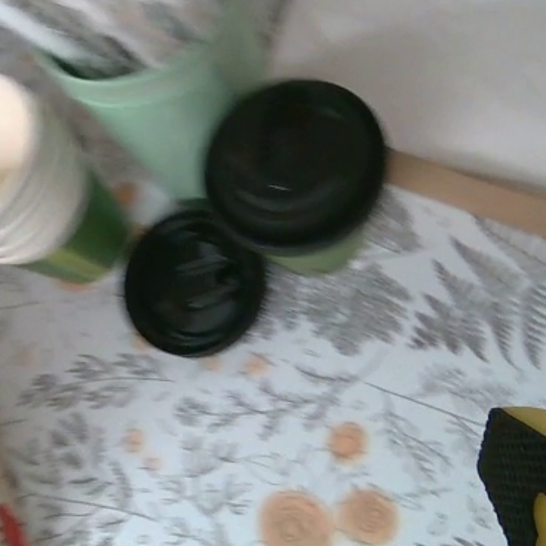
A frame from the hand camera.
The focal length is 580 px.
Prompt: How far ahead of the fingertips is the takeout coffee at (295, 166), measured along the gripper's pointing direction in centimeters? Just the number.
Response: 17.3

Prompt: Where does the stirrer cup at (160, 107) sit relative to the end effector, in its frame, along all three axes in centimeters? Just the number. Count right and down and forward as positive.
Response: -1.5, -0.2, 20.6

Prompt: Which way is the takeout coffee at (295, 166), left or right of the gripper jaws?
Response: right

